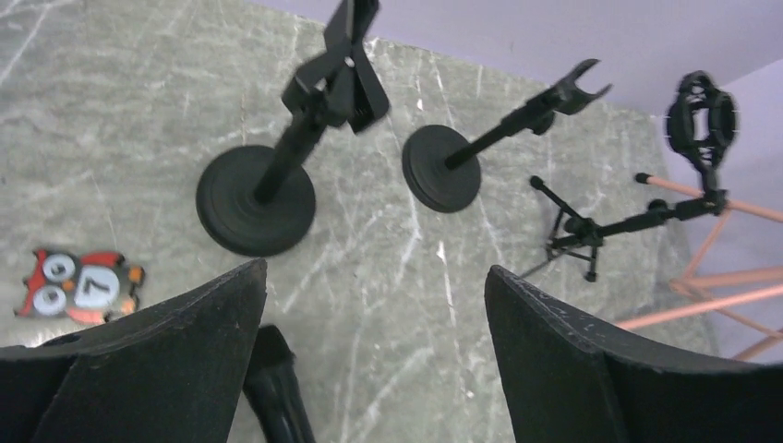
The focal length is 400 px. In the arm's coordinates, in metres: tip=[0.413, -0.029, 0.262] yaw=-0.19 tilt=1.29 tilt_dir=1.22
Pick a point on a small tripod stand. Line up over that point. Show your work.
Small tripod stand: pixel (703, 151)
Where the gripper would land: (250, 328)
Error right in the picture: about 0.356 m
Error up in the picture: about 0.166 m
Picture right, in the arm's axes = (cos(yaw), sin(yaw)) = (cos(-0.19), sin(-0.19)) = (0.982, -0.189)
Picture up, in the arm's axes = (-sin(yaw), cos(yaw)) = (0.189, 0.982)
Move = error right * picture right + error up * picture up = 0.356 * (0.982, -0.189) + 0.166 * (0.189, 0.982) = (0.381, 0.096) m
New position = tip + move = (0.413, -0.029) + (0.381, 0.096) = (0.794, 0.067) m
Length of the move = sqrt(0.381^2 + 0.096^2) = 0.393 m
Lined up already (within 0.02 m)? 0.393 >= 0.02, so no
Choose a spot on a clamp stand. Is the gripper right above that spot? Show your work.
Clamp stand: pixel (441, 168)
Where the gripper would land: (250, 328)
Error right in the picture: about 0.194 m
Error up in the picture: about 0.198 m
Picture right, in the arm's axes = (cos(yaw), sin(yaw)) = (cos(-0.19), sin(-0.19)) = (0.982, -0.189)
Picture up, in the arm's axes = (-sin(yaw), cos(yaw)) = (0.189, 0.982)
Move = error right * picture right + error up * picture up = 0.194 * (0.982, -0.189) + 0.198 * (0.189, 0.982) = (0.228, 0.158) m
New position = tip + move = (0.413, -0.029) + (0.228, 0.158) = (0.641, 0.129) m
Length of the move = sqrt(0.228^2 + 0.158^2) = 0.277 m
Lined up (within 0.02 m)? 0.277 >= 0.02, so no
